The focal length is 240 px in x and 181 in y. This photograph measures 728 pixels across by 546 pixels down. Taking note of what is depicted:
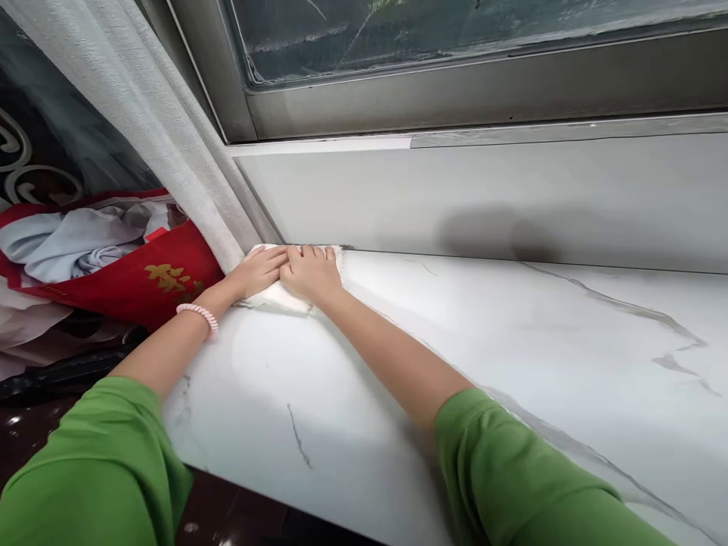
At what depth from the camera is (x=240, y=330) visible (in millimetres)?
295

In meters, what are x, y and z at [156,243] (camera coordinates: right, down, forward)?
(-0.262, -0.051, 0.255)

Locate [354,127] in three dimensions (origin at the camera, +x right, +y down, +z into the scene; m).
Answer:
(-0.019, -0.296, 0.393)

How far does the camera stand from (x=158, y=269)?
0.271 meters

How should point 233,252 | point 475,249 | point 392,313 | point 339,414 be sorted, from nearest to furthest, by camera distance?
1. point 339,414
2. point 392,313
3. point 233,252
4. point 475,249

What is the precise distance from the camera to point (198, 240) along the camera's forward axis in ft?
1.002

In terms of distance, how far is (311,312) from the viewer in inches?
12.59

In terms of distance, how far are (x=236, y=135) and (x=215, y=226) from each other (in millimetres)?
248

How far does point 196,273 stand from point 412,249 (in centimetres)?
37.4

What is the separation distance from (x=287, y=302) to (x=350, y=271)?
0.129 meters

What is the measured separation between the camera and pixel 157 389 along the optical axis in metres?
0.189

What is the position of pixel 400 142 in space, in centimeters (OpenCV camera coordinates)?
(4.1, -21.8, 33.6)

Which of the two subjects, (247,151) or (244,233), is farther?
(244,233)

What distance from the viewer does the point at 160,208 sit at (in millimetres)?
331

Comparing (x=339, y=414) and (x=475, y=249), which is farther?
(x=475, y=249)

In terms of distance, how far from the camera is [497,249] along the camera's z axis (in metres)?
0.458

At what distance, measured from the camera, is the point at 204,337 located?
248 millimetres

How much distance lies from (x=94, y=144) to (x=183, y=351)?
1.377ft

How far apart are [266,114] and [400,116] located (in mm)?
204

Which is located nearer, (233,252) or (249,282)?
(249,282)

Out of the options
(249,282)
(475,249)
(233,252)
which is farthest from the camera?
(475,249)

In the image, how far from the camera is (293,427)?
0.220 meters

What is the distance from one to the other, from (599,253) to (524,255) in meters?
0.078
